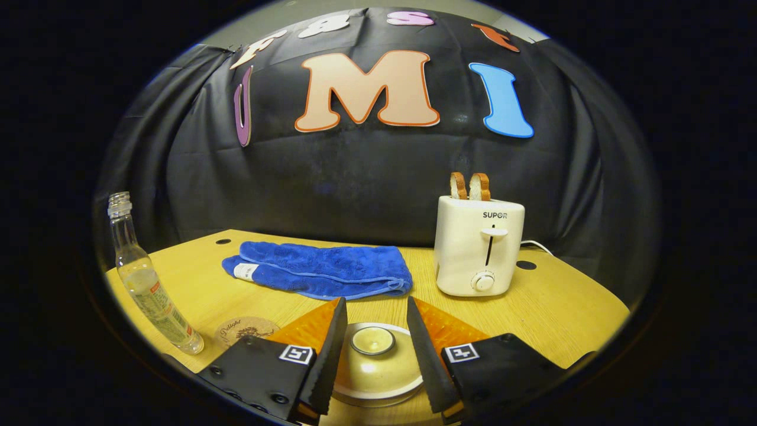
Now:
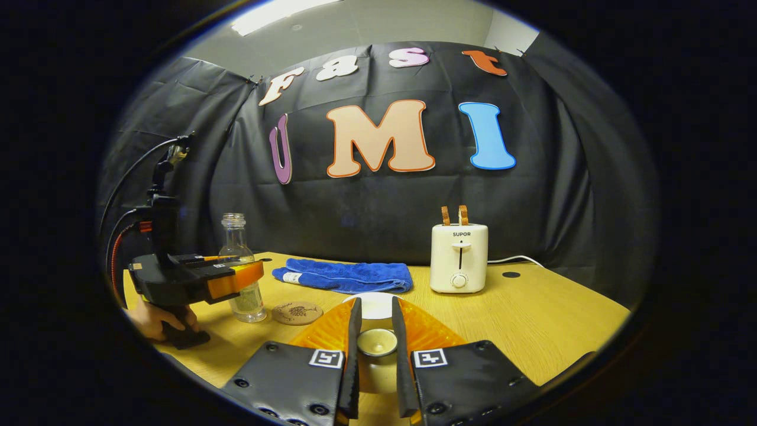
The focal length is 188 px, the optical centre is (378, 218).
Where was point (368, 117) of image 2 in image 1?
[354, 64]
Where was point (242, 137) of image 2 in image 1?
[206, 102]
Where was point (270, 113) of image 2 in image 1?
[240, 74]
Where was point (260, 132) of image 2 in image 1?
[226, 95]
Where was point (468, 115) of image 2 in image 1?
[480, 74]
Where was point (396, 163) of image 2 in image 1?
[389, 115]
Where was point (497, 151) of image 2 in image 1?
[514, 117]
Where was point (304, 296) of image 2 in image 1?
[258, 305]
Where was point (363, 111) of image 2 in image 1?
[349, 58]
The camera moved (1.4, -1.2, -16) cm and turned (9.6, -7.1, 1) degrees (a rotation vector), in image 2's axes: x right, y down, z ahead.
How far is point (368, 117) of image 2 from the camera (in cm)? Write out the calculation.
Match in image 1: (354, 64)
Lens distortion: too large to triangulate
Depth ~ 60.8 cm
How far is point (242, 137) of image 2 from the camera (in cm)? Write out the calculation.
Match in image 1: (206, 102)
Lens distortion: too large to triangulate
Depth ~ 73.0 cm
